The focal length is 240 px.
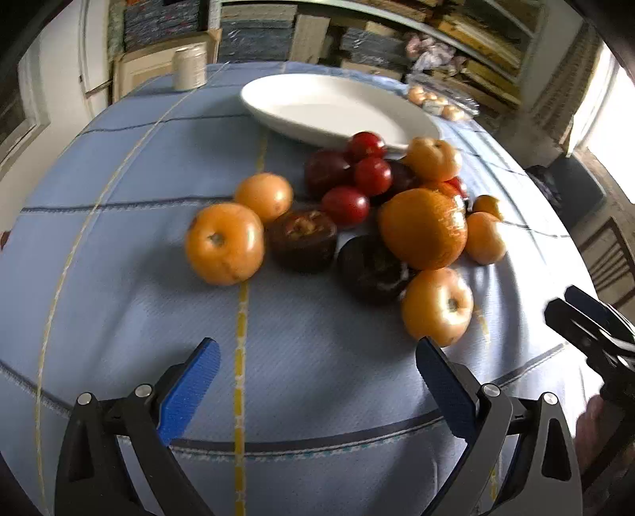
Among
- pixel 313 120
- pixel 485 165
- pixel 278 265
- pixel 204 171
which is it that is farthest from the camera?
pixel 485 165

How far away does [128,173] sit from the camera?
17.3 centimetres

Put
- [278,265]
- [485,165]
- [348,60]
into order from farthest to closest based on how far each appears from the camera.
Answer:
[348,60] → [485,165] → [278,265]

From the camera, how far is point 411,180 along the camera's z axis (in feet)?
0.55

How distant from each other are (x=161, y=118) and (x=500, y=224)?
0.42 metres

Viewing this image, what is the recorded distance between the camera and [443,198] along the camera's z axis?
0.11 m

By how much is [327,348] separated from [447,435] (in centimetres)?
9.1

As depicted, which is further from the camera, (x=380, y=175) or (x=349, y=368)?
(x=380, y=175)

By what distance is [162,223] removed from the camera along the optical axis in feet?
0.49

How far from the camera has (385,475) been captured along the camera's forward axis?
8.9cm

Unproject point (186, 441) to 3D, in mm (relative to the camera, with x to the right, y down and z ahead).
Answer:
(-65, 84, 84)

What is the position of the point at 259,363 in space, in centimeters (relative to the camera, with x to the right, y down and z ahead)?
(-3.0, 4.7, 11.5)

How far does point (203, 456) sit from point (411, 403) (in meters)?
0.11

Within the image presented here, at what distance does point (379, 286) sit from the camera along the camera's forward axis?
0.13 meters

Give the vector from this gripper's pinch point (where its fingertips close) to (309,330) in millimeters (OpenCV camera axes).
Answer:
(-5, -3, -1)

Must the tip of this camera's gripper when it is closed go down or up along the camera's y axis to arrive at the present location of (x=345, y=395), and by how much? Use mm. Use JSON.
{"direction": "down", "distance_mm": 29}

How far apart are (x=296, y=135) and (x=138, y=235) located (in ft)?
0.51

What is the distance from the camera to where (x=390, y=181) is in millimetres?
153

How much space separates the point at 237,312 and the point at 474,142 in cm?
51.9

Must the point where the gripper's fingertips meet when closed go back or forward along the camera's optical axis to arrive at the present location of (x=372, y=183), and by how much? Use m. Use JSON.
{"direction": "forward", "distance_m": 0.021}

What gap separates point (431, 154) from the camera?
5.96 inches

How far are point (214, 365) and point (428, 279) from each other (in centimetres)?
11.8

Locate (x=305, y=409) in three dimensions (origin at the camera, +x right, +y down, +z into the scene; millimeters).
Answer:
(-6, 68, 106)

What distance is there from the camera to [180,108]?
0.26 m

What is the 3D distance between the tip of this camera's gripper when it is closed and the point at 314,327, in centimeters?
0.4

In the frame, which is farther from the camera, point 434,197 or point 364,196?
point 364,196

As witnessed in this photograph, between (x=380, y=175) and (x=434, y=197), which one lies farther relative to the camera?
(x=380, y=175)
